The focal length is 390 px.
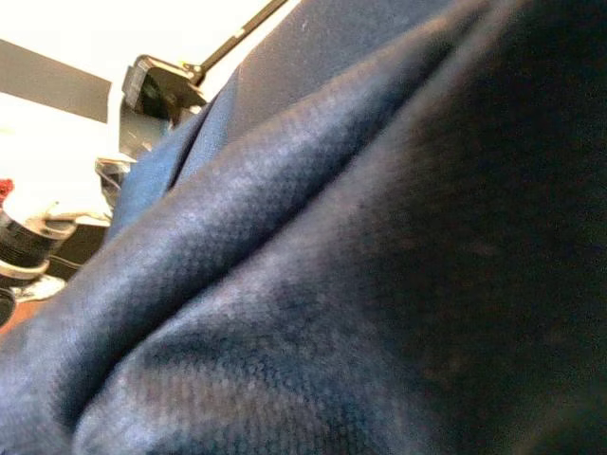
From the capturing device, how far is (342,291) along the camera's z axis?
0.067 metres

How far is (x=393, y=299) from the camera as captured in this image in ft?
0.224

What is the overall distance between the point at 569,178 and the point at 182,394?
75 millimetres

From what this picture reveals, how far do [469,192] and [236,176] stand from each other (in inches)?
1.60

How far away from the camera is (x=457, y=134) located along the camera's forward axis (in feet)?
0.212

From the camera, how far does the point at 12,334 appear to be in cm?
8.1

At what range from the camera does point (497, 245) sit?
68 millimetres

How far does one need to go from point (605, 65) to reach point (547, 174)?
1.8 cm

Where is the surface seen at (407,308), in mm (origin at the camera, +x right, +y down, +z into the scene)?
(19, 15, 69)

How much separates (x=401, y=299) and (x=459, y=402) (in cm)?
2.3

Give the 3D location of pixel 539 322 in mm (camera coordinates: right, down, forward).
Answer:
(43, 18, 69)

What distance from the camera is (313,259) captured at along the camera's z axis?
66 millimetres

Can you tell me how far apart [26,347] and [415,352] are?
0.074 metres

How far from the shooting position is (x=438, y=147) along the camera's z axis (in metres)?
0.065

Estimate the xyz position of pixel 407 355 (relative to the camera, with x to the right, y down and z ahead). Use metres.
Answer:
(0.019, 0.024, 0.069)

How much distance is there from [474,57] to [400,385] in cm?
5.9

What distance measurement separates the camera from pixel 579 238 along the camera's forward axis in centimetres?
6.8

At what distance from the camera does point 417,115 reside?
2.60 inches
